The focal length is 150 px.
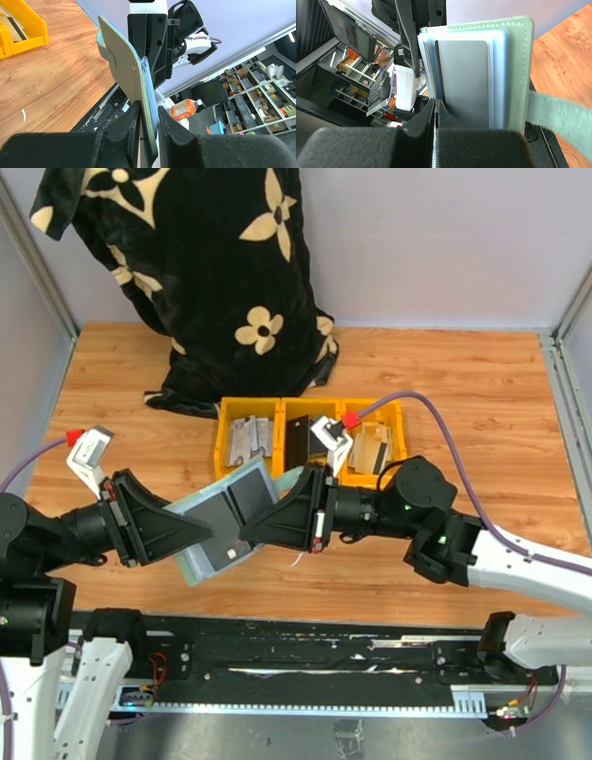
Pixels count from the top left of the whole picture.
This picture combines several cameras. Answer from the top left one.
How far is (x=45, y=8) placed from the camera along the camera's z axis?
23.12 inches

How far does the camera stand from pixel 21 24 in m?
0.46

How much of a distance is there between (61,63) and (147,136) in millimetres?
525

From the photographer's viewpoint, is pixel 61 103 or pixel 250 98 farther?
pixel 250 98

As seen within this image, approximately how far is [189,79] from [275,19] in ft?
1.60

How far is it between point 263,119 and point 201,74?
4.05 meters

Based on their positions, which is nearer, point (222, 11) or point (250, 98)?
point (222, 11)

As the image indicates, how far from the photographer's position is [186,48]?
1.308 ft

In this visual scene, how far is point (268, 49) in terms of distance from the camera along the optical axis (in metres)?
5.42

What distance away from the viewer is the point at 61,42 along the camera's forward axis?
567mm

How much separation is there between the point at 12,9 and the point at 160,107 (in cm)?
58.3

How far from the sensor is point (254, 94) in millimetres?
4591

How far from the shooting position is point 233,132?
13.405 ft

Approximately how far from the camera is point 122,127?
84 mm

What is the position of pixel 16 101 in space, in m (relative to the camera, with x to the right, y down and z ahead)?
(-0.337, 0.041, 0.374)

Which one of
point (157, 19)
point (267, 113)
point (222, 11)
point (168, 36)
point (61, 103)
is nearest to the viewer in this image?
point (157, 19)

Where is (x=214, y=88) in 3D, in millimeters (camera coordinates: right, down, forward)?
(1156, 50, 2708)
